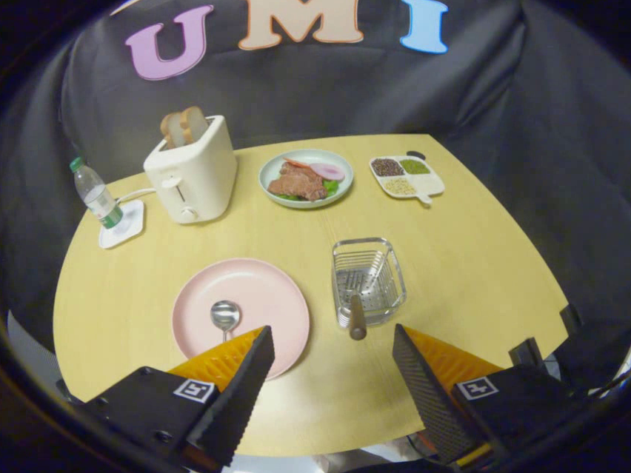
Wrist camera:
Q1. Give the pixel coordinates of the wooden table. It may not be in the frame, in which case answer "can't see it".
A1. (x=475, y=257)

